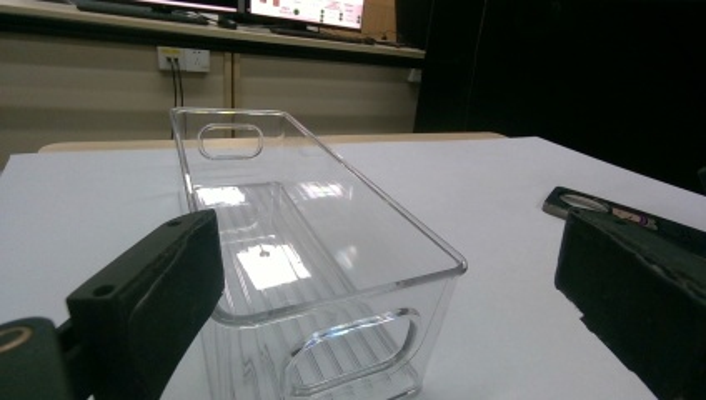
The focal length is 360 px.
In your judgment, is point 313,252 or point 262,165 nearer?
point 313,252

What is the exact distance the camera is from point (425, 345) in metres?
0.16

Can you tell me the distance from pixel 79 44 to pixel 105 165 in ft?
3.61

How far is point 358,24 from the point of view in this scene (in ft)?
6.41

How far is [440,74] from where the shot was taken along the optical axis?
59.06 inches

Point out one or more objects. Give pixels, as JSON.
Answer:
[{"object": "clear bin", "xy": [307, 242]}]

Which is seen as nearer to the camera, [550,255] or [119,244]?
[119,244]

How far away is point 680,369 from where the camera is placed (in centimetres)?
6.1

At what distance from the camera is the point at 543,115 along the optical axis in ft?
4.84

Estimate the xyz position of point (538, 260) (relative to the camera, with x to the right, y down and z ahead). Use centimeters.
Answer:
(15.5, 5.1, 30.1)

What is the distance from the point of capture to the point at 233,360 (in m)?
0.11

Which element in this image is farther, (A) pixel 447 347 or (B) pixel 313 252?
(B) pixel 313 252

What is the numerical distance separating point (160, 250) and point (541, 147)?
0.70 meters

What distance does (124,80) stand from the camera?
1.24 m

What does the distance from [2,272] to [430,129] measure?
1543 millimetres

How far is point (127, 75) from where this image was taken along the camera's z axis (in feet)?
4.07

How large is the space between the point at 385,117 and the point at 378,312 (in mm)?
1888

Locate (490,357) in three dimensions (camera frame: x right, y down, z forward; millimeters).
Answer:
(77, 88, 201)
